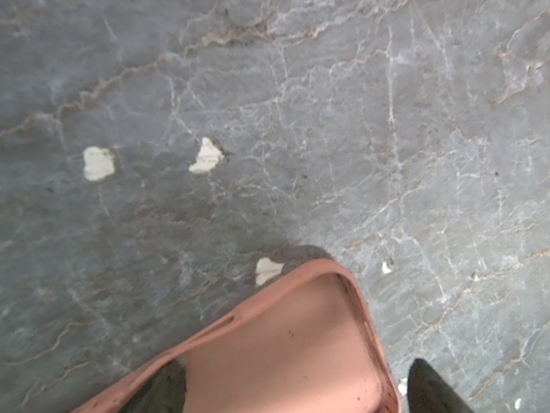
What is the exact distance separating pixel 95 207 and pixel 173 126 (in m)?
0.031

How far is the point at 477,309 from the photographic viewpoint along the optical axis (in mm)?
139

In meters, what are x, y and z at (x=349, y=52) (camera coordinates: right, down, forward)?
(0.027, -0.051, 0.106)

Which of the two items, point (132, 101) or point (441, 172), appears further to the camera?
point (441, 172)

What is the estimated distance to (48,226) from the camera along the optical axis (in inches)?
3.45

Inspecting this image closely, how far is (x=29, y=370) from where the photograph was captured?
91 mm

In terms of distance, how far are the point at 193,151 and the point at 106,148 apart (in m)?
0.024

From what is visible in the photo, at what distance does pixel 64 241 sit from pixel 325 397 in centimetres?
10.2

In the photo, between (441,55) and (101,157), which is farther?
(441,55)

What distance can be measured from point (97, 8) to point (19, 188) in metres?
0.050

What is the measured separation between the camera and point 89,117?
0.087 m

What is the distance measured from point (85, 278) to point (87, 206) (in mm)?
20

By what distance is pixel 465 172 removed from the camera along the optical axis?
128 millimetres

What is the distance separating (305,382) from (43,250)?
0.094 m

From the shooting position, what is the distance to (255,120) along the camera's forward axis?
0.328 ft

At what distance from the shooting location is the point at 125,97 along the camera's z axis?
89 mm

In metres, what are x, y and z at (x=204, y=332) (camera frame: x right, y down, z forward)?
(-0.023, 0.039, 0.104)

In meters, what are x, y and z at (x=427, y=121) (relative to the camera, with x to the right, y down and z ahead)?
(0.062, -0.032, 0.119)

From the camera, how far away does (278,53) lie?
9.9cm

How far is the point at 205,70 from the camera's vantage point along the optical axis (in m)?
0.094

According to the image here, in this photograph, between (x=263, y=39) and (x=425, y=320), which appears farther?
(x=425, y=320)
